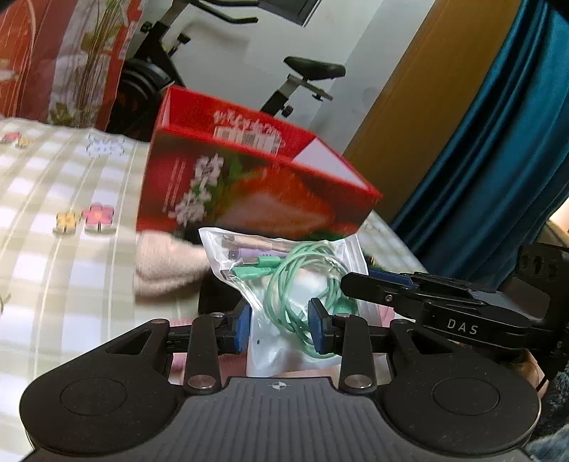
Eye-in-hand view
How far is the point at x=344, y=113 from where the picture was taken (cm)? Answer in JSON.
Answer:
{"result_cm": 101.1}
Depth-wise, the point at x=256, y=211 or the point at x=392, y=98: which comes first? Answer in JSON.
Answer:
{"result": "point at x=256, y=211"}
how much deeper in the frame is the point at x=274, y=175 than the point at x=95, y=269
Measure in cm. Answer in JSON.
Answer:
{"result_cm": 7.3}
delta depth the point at x=262, y=37 vs the point at x=425, y=92 (cm)? Answer in JSON.
Answer:
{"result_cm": 30.7}
What is the direct line distance between the point at x=425, y=92 and the point at x=262, y=37 (cm)? Answer in JSON.
Answer:
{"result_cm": 79.9}
